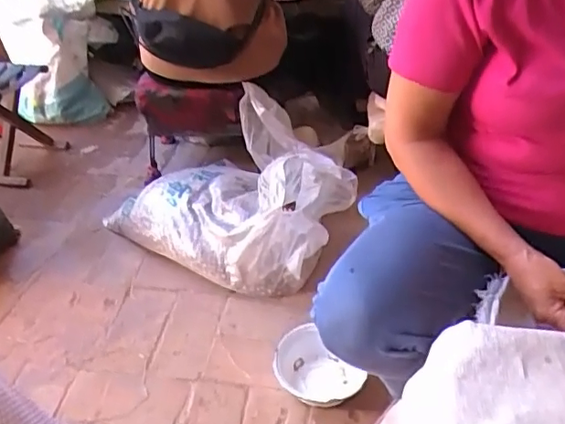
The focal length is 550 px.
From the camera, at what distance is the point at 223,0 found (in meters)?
1.15

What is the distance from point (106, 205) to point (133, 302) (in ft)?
1.29

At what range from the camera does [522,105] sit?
0.73 meters

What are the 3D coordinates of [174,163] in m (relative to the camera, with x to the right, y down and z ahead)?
(-0.330, -0.149, 1.679)

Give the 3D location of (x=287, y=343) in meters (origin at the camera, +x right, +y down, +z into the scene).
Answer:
(0.010, 0.255, 1.069)

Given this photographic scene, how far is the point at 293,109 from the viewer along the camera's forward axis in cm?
174.2

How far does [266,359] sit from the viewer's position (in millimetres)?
1086

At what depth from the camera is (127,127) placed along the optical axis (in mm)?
1786

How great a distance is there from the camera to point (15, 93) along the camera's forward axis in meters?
1.55

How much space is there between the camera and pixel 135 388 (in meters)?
1.05

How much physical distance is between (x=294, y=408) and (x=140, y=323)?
37.1cm

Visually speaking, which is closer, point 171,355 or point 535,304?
point 535,304

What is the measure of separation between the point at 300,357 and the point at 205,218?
0.37 meters

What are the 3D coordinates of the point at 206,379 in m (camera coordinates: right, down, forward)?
(-0.145, 0.319, 1.047)

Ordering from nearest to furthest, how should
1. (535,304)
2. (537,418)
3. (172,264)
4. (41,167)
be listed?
(537,418) → (535,304) → (172,264) → (41,167)

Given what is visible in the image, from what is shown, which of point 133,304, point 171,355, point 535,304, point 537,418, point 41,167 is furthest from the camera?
point 41,167

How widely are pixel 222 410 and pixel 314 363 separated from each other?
0.20 meters

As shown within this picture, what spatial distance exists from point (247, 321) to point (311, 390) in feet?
0.68

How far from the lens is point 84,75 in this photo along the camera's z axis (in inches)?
68.76

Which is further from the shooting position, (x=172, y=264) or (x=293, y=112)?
(x=293, y=112)

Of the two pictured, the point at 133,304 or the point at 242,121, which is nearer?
the point at 133,304

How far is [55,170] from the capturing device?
161.8cm

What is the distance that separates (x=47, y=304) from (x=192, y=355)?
0.35 metres
